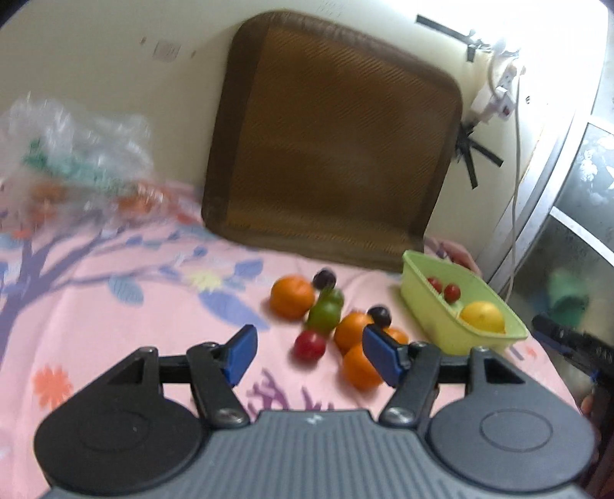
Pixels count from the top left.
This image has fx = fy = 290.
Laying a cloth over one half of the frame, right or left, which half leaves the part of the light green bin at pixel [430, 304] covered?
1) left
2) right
2
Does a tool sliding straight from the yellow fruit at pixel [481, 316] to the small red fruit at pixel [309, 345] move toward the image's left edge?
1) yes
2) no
1
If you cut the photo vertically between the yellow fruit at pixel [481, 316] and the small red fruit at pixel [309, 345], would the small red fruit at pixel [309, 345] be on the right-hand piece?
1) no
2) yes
1
